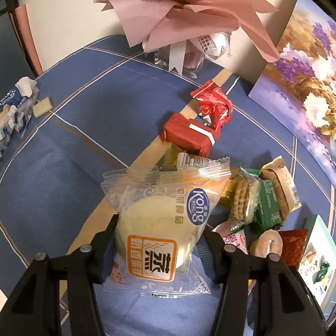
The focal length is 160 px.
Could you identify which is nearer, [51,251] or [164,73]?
[51,251]

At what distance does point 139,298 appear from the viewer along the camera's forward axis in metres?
0.141

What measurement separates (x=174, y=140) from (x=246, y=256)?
0.576ft

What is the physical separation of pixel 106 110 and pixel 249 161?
0.825ft

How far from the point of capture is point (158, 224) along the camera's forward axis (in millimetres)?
77

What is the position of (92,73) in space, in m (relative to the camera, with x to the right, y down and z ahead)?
(-0.164, -0.217, 0.283)

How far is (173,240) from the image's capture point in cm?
7.4

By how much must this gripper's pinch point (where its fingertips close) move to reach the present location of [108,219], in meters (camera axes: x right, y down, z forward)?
(-0.061, 0.020, 0.048)

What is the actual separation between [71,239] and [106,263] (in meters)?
0.133

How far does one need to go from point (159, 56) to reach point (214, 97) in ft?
0.646

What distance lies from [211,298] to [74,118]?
0.346 m

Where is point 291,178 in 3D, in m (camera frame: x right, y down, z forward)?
(0.198, 0.013, 0.197)

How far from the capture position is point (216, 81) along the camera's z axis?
0.320 metres

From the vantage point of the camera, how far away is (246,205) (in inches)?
6.09

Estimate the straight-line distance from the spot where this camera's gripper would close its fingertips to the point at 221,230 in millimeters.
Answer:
89

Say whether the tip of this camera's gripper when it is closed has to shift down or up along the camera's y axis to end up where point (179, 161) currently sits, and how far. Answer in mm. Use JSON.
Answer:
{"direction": "up", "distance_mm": 50}

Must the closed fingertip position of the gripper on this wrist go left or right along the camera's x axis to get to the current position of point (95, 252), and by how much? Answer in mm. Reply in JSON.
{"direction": "left", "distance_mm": 27}

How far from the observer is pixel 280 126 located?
29.8 cm

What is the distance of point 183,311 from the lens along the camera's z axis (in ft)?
0.458

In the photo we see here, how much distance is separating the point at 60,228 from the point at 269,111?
0.461m

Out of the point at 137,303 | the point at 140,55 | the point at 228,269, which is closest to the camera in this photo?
the point at 228,269

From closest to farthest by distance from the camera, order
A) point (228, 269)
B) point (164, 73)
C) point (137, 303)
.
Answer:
point (228, 269) → point (137, 303) → point (164, 73)

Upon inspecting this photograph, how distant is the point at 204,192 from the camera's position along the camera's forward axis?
0.279 ft

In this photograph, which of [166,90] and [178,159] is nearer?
[178,159]

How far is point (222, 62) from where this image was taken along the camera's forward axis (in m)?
0.350

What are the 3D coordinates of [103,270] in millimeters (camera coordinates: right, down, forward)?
(-31, 51, 62)

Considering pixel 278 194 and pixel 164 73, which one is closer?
pixel 278 194
